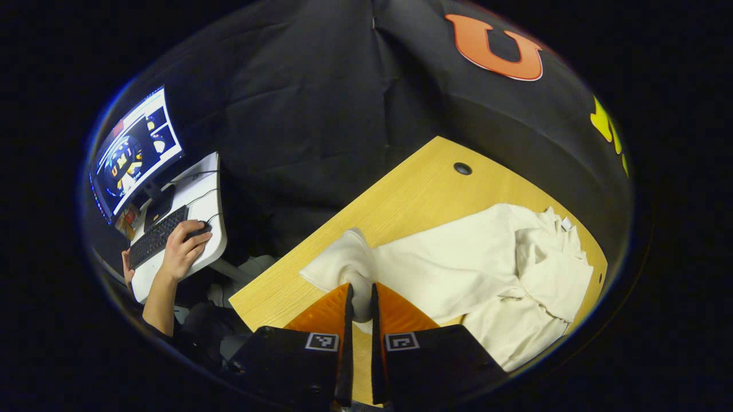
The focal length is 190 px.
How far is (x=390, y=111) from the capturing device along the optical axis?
62.8cm

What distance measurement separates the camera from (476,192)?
37.6cm

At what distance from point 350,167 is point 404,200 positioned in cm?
49.9

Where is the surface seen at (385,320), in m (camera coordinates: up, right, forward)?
(-0.070, 0.012, 0.086)

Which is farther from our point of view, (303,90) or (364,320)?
(303,90)

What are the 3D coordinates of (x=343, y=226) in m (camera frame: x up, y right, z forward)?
(-0.031, -0.039, 0.329)

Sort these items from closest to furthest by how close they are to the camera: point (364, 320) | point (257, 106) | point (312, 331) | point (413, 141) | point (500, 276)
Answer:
point (312, 331) → point (364, 320) → point (500, 276) → point (257, 106) → point (413, 141)

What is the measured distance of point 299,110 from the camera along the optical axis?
1.740 ft

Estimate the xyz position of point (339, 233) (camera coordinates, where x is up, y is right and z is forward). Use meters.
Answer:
(-0.045, -0.046, 0.318)

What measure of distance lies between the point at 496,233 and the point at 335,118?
651 mm

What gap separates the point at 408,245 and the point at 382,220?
77 millimetres

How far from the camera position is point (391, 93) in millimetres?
557

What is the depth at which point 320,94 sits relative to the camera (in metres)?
0.50

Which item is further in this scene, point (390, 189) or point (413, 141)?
point (413, 141)

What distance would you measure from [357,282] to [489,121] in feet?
1.91

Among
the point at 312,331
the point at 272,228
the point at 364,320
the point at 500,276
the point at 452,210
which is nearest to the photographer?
the point at 312,331

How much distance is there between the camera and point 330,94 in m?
0.51

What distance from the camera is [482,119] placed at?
0.40 meters

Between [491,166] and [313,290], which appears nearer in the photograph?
[313,290]

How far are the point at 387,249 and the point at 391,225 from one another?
0.196 feet

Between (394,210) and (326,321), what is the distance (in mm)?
286

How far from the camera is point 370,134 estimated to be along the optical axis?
696 millimetres

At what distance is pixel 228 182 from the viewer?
648mm
